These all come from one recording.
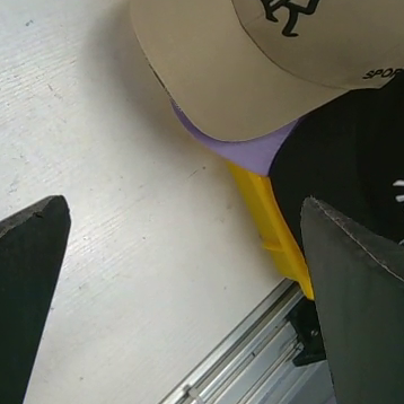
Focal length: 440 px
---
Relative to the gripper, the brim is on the right.
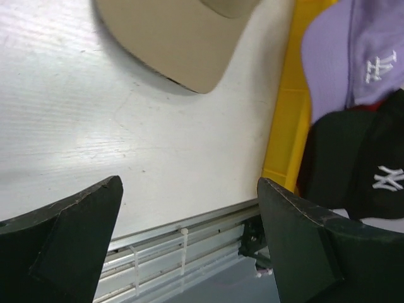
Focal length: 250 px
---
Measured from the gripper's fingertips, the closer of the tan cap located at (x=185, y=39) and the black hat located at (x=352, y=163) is the tan cap.
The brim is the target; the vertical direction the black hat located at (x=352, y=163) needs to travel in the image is up.
